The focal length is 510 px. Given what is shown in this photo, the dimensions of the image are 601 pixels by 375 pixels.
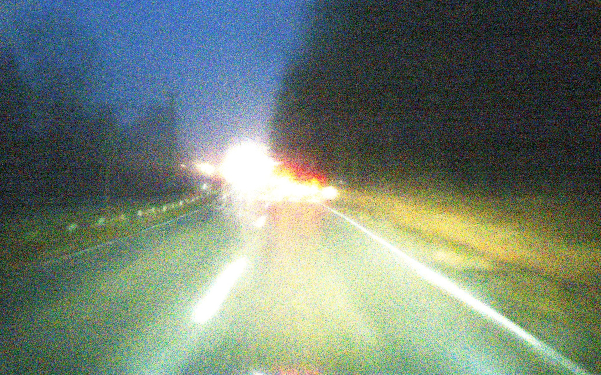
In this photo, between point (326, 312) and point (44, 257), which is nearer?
point (326, 312)

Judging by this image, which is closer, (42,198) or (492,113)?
(492,113)

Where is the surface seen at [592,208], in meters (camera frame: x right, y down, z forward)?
(6.72, 0.55, 11.83)

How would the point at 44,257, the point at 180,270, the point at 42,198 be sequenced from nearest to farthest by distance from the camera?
the point at 180,270 → the point at 44,257 → the point at 42,198

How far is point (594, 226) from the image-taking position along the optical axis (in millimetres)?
10131

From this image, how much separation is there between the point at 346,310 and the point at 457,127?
57.6ft

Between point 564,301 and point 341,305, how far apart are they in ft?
8.60

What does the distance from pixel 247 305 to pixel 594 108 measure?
31.4 feet

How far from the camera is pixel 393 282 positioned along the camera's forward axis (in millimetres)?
7865

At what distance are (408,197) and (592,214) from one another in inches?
541

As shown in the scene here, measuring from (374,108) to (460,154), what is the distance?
1827 cm

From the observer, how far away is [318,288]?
7.33 meters

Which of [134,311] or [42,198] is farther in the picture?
[42,198]

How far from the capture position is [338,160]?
186 ft

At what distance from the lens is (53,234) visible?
38.6ft

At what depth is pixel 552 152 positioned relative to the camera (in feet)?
47.5

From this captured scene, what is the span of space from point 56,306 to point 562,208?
38.0 ft

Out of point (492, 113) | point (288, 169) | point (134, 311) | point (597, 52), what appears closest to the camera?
point (134, 311)

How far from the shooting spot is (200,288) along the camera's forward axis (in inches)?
277

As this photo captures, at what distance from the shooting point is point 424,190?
26882 millimetres

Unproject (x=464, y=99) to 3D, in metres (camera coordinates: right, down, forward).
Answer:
(7.11, -3.64, 22.63)

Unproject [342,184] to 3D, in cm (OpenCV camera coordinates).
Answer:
(313, 1, 4262)

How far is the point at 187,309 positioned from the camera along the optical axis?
6.21 m
